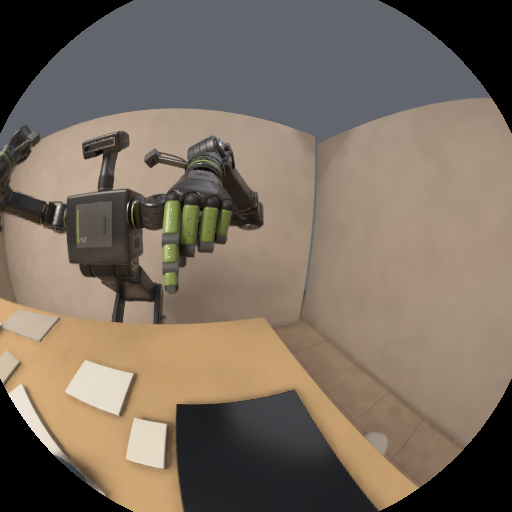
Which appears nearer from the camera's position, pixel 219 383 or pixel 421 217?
pixel 219 383

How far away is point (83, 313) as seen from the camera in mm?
913

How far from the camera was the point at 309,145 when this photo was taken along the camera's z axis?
130.4 cm

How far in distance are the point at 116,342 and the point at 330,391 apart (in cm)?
118.8

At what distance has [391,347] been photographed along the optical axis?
0.77 meters

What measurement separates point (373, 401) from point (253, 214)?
4.313 feet

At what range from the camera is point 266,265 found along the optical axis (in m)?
1.41

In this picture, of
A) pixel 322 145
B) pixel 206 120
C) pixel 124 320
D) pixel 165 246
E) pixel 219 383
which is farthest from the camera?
pixel 322 145

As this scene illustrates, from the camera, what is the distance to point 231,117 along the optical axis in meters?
1.04

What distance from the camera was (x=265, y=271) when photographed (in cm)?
141.6

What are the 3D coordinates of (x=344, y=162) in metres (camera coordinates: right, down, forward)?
(0.752, -0.795, 1.169)

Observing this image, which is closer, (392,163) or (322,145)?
(392,163)

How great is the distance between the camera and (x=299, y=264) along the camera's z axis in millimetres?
1518

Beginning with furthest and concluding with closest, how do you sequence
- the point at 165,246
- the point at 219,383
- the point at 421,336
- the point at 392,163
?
the point at 392,163 → the point at 421,336 → the point at 219,383 → the point at 165,246

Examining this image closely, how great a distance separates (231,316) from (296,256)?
2.539ft

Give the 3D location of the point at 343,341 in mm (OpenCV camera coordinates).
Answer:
(748, 731, 1206)

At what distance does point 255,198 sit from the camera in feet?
1.45

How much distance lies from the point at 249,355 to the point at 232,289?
1.07m

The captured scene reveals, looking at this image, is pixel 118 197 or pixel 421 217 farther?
pixel 421 217

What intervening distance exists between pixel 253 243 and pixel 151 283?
0.80 meters

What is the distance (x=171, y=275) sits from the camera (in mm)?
136

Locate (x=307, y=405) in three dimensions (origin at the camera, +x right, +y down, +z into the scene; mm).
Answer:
(78, 227, 181)

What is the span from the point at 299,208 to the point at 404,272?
97.3 centimetres
